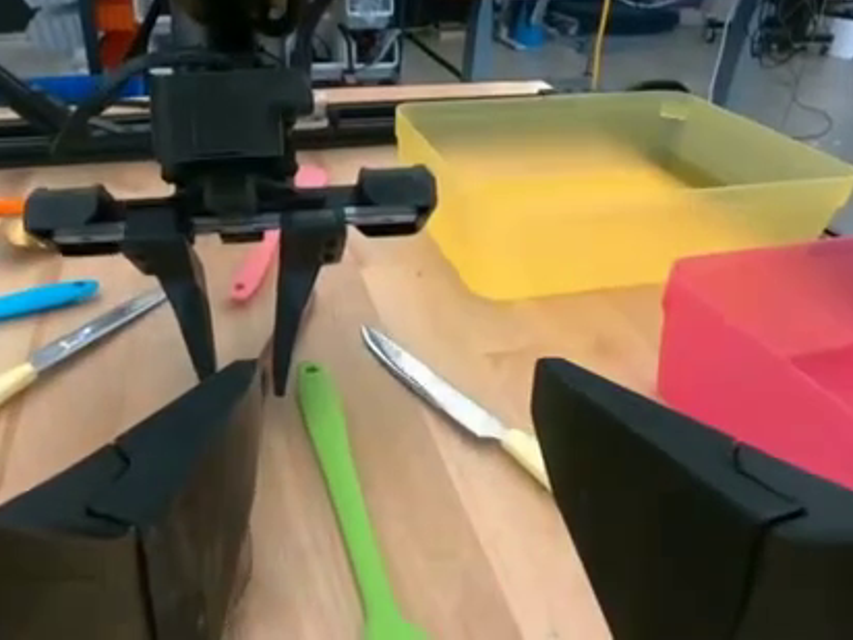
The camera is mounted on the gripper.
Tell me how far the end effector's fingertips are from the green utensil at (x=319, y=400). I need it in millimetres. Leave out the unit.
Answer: 210
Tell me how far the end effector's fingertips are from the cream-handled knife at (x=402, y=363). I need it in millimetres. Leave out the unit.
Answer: 235
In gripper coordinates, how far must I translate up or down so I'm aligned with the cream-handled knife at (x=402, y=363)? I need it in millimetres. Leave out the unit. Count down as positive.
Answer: 109
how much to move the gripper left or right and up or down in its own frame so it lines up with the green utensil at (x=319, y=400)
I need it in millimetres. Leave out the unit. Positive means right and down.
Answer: -17, 112
